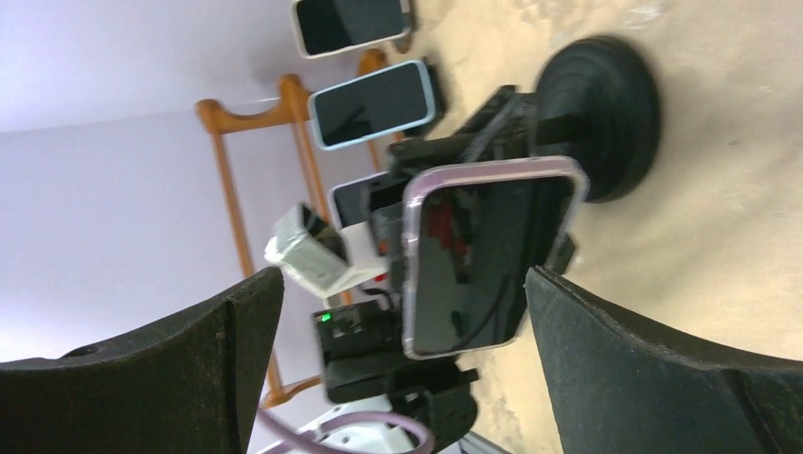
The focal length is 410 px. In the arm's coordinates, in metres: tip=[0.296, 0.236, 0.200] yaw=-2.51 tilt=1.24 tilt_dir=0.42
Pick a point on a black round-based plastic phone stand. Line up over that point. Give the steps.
Black round-based plastic phone stand: at (595, 87)
Going straight down, the gripper lands at: (768, 183)
Error right in the image: about -0.106 m
Error up in the image: about 0.012 m
Image right, in the arm's axes = (cos(yaw), sin(yaw)) = (cos(-2.51), sin(-2.51)) = (-0.807, -0.590)
Image up, in the arm's axes = (-sin(yaw), cos(yaw)) = (0.590, -0.807)
Move = error right * image right + error up * image up = -0.106 * (-0.807, -0.590) + 0.012 * (0.590, -0.807) = (0.093, 0.053) m
New position = tip + move = (0.296, 0.236) + (0.093, 0.053) = (0.389, 0.289) m
Length of the move = sqrt(0.093^2 + 0.053^2) = 0.107 m
Lined up before moving (within 0.02 m)? 0.107 >= 0.02, so no
